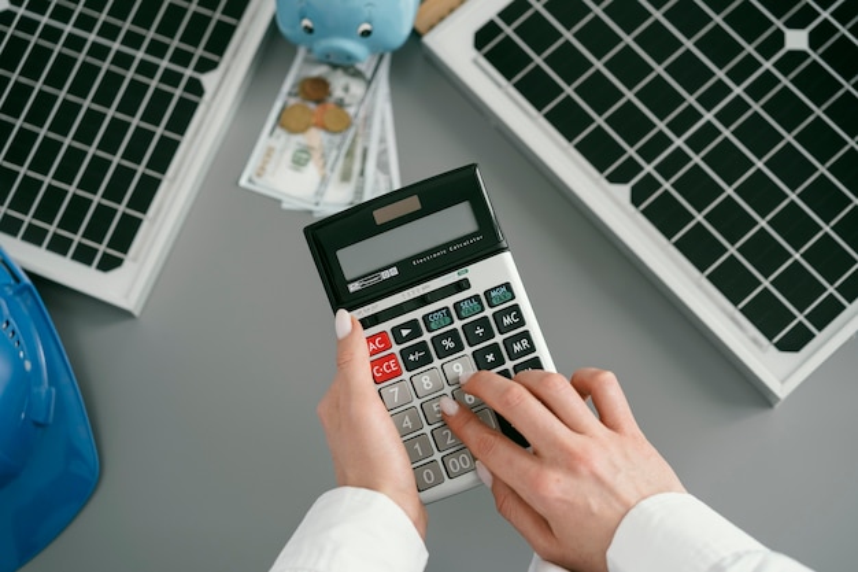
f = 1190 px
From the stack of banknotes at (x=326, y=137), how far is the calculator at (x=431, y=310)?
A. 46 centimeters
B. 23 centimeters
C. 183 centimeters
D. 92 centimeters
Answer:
B
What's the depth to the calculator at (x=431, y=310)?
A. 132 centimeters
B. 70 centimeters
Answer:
B
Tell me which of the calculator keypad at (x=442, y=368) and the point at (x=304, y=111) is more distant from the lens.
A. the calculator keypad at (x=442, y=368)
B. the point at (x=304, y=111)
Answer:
B
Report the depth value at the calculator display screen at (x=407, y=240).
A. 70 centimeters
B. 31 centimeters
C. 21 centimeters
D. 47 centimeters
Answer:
A
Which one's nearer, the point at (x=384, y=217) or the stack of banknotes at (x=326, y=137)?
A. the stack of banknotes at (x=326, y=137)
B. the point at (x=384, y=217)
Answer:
B
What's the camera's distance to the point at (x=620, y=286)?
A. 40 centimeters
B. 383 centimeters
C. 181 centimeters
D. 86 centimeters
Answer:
D
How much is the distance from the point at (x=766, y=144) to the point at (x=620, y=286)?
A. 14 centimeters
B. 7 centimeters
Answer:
A
